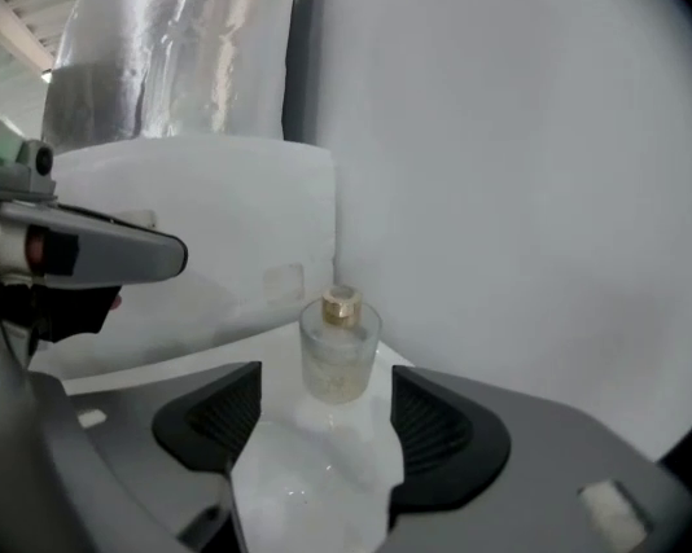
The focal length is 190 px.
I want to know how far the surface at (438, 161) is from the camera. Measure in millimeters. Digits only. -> 156
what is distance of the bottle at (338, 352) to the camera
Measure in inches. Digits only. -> 5.4
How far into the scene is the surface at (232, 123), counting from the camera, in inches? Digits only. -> 7.4
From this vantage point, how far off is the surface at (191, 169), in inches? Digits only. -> 5.7
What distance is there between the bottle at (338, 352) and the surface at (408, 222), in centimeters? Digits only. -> 14.3
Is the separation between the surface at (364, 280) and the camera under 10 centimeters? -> no
